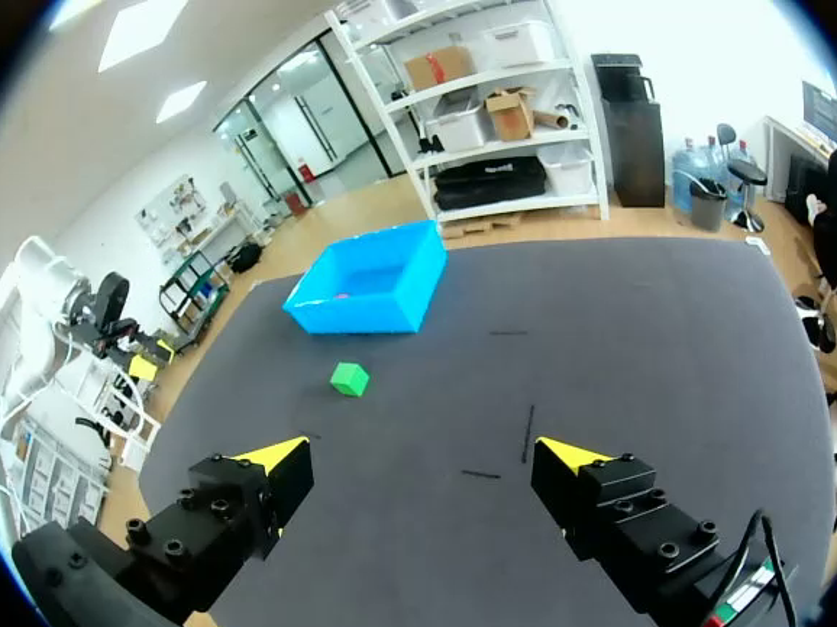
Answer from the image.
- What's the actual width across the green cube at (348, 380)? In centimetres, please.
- 4.8 centimetres.
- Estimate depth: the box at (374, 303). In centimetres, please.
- 37.1 centimetres.
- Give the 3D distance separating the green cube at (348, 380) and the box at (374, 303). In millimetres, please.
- 98 millimetres.
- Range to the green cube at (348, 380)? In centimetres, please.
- 35.3 centimetres.
